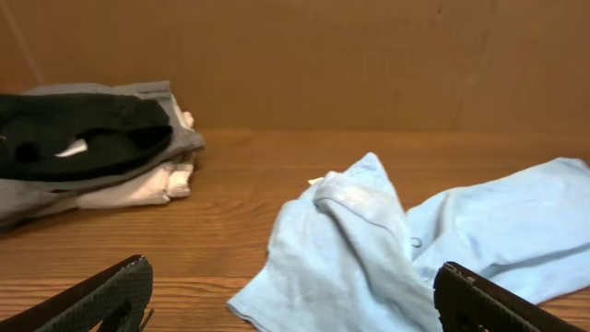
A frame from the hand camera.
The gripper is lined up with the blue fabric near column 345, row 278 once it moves 0.043 m right and 0.130 m down.
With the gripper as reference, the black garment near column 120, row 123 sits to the left.
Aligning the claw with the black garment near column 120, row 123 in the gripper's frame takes 0.226 m left and 0.045 m down.
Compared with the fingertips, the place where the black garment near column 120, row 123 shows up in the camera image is higher.
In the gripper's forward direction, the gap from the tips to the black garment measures 0.295 m.
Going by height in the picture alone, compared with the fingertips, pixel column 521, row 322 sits lower.
